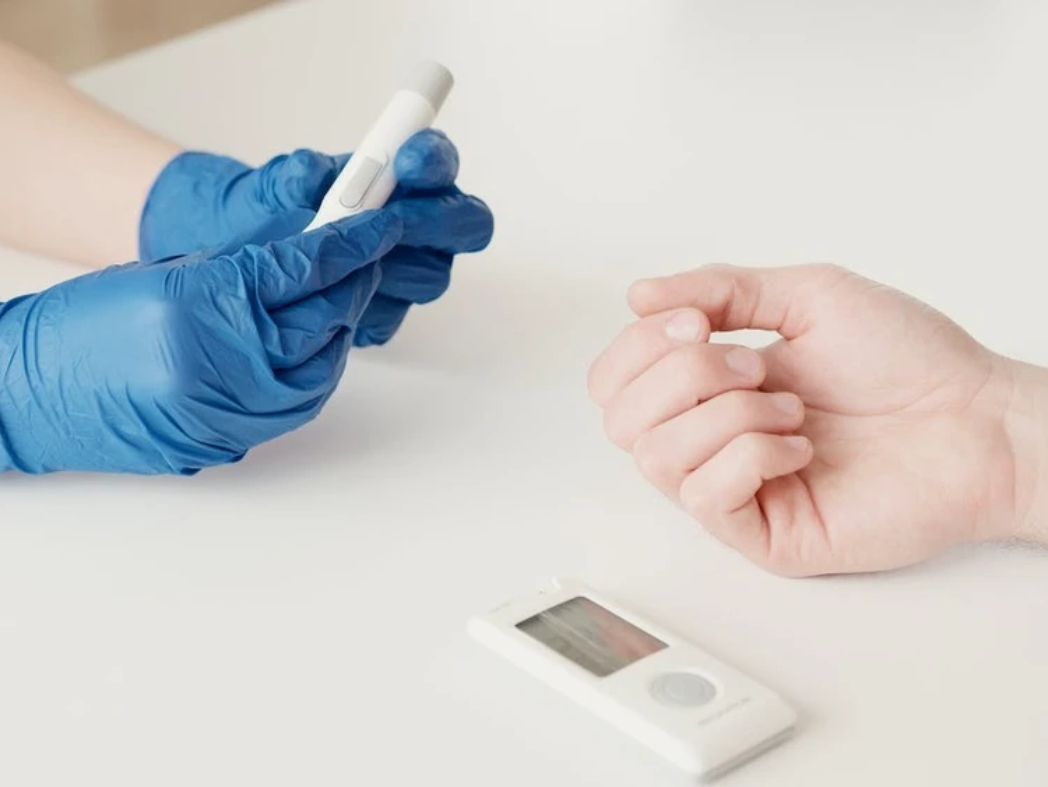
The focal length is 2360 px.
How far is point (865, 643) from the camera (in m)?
0.69
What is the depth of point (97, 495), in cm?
77.3
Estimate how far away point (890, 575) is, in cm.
72.3
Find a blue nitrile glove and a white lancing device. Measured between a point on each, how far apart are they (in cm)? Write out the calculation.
Blue nitrile glove: at (147, 358), depth ≈ 74.7 cm
White lancing device: at (383, 146), depth ≈ 81.6 cm
Gap across the image ≈ 10.4 cm
Depth gap = 81.6 - 74.7 = 6.9 cm
Straight-line distance = √(gap across the image² + depth gap²) = √(10.4² + 6.9²) = 12.5 cm
